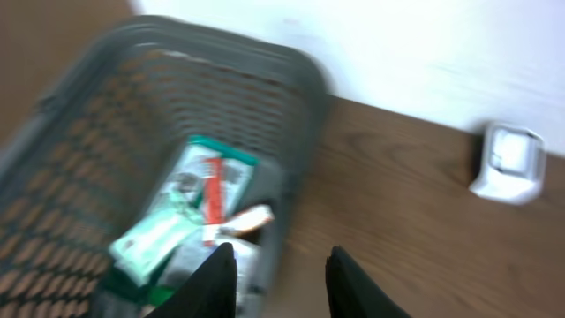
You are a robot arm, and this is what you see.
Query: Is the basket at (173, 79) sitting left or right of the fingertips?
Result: left
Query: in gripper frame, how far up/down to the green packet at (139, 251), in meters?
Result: down 0.26
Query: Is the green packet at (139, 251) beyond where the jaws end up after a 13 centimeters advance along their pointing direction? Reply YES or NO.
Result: YES
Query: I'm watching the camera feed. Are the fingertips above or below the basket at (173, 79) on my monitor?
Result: below
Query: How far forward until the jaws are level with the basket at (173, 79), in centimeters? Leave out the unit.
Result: 37
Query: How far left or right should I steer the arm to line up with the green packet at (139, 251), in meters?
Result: left 0.23
